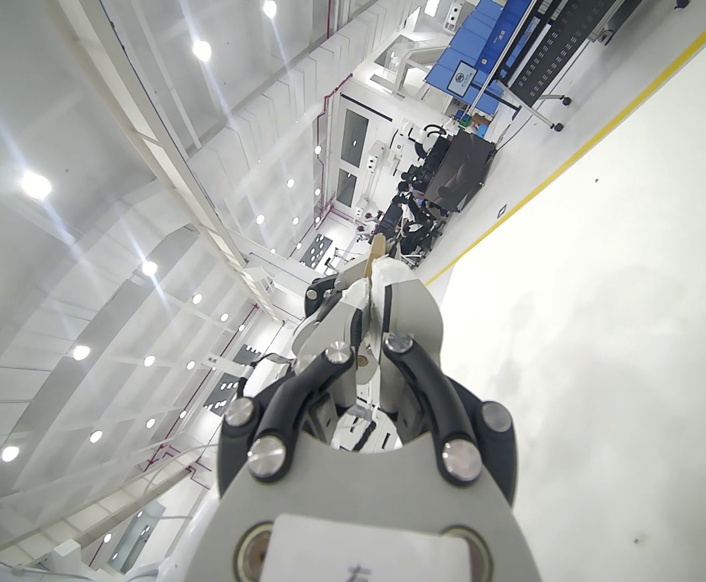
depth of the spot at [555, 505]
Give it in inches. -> 7.7
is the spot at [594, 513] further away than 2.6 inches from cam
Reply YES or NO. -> YES
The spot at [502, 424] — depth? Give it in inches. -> 3.2
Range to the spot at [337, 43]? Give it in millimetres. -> 5224
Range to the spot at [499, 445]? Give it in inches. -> 3.0
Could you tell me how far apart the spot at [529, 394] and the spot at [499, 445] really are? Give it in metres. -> 0.268
